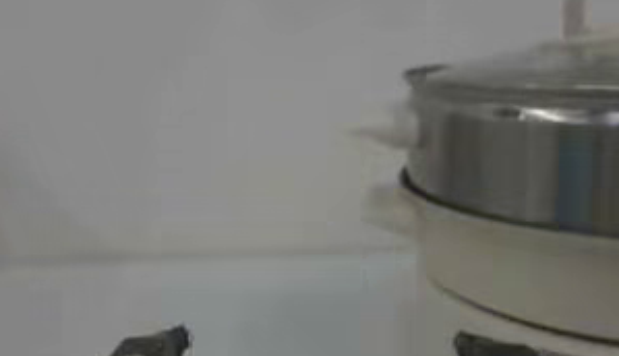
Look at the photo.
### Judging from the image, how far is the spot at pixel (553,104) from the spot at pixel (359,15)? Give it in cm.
40

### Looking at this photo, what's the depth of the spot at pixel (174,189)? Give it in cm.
74

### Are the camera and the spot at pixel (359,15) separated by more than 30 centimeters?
yes

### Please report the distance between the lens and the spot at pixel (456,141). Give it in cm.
38

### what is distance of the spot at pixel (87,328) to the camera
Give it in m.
0.61

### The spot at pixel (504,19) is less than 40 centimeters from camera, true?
no

